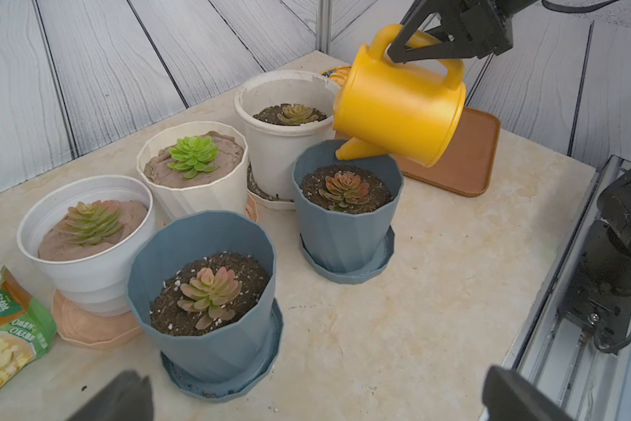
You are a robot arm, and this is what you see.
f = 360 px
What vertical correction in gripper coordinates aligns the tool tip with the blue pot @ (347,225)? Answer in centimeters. down 13.9
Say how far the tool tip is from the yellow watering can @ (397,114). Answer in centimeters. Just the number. 30.3
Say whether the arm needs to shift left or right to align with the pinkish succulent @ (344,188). right
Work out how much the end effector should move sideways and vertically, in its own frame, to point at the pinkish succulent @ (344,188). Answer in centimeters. right 4.8 and down 12.6
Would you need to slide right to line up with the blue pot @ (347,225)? yes
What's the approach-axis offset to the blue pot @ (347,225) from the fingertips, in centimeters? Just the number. 27.3
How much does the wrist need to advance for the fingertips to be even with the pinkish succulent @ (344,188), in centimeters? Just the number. 32.9
